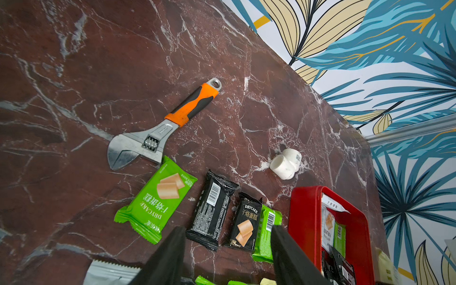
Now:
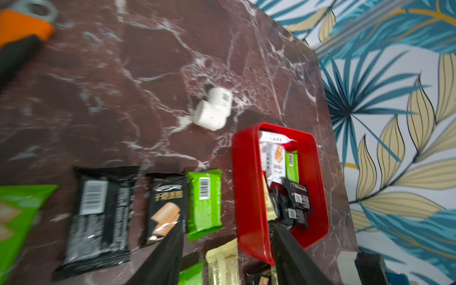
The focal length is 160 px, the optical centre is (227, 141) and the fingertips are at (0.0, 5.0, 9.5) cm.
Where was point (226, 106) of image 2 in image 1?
[297, 164]
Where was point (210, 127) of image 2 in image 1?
[281, 176]
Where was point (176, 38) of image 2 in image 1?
[269, 109]
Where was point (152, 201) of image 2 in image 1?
[240, 213]
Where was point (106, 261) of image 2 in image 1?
[206, 243]
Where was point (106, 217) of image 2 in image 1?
[215, 211]
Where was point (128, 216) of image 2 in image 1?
[224, 217]
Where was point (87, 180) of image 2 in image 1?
[212, 181]
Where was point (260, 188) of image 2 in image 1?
[317, 243]
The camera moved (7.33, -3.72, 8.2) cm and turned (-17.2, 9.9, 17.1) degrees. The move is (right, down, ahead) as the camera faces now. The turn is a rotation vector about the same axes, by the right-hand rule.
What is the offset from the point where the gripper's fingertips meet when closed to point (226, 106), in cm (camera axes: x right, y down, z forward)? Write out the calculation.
Match in image 1: (297, 164)
Lens distortion: small
With the camera's turn undone = (297, 164) rotated by (17.2, -9.9, -17.1) degrees = (264, 99)
Parallax in x = 264 - 226 = 38 px
Pixels from centre = 264 - 227 = 37 px
Depth = (focal length · move right - pixels from centre · move ahead) / parallax = (160 · 7.33 - 37 · 8.2) / 38 = (1172.8 - 303.4) / 38 = 869.4 / 38 = 22.9 cm
Right of the camera ≈ -0.1 cm
Down from the camera ≈ -4.6 cm
From the fingertips = (right, down, depth) - fingertips = (-0.1, -4.6, 22.9) - (0.0, 5.0, 9.5) = (-0.1, -9.6, 13.4) cm
Between the fingers? no
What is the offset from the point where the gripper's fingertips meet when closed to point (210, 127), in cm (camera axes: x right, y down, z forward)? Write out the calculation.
Match in image 1: (281, 176)
Lens distortion: small
With the camera's turn undone = (281, 176) rotated by (17.2, -9.9, -17.1) degrees = (252, 115)
Parallax in x = 252 - 210 = 42 px
Pixels from centre = 252 - 227 = 25 px
Depth = (focal length · move right - pixels from centre · move ahead) / parallax = (160 · 7.33 - 25 · 8.2) / 42 = (1172.8 - 205) / 42 = 967.8 / 42 = 23.0 cm
Right of the camera = (x - centre x) · depth / focal length = (210 - 227) · 23.0 / 160 = -2.4 cm
Down from the camera = (y - centre y) · depth / focal length = (127 - 141) · 23.0 / 160 = -2.0 cm
From the fingertips = (right, down, depth) - fingertips = (-2.4, -2.0, 23.0) - (0.0, 5.0, 9.5) = (-2.4, -7.0, 13.5) cm
Between the fingers? no
